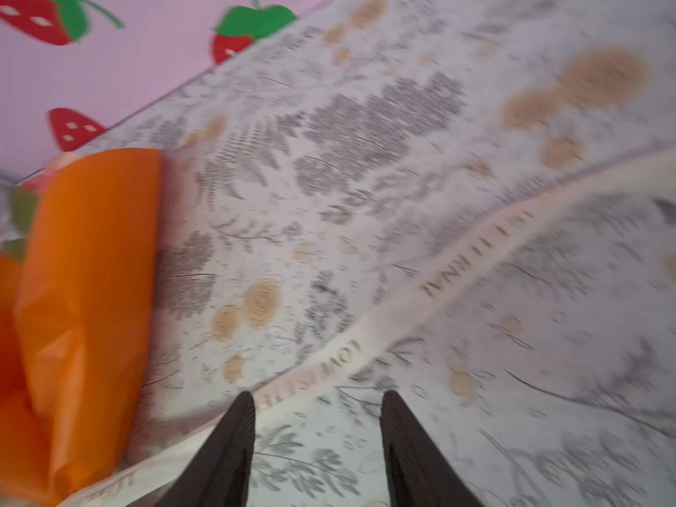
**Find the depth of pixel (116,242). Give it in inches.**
It's roughly 9.5 inches from the lens.

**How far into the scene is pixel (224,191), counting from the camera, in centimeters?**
The camera is 30.5 centimeters from pixel (224,191).

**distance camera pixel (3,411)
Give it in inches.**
7.9 inches, roughly.

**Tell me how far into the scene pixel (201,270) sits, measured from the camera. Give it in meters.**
0.282 meters, roughly.

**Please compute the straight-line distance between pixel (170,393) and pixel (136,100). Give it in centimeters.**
Best guess: 48.9 centimeters.

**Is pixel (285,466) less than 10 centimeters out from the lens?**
nope

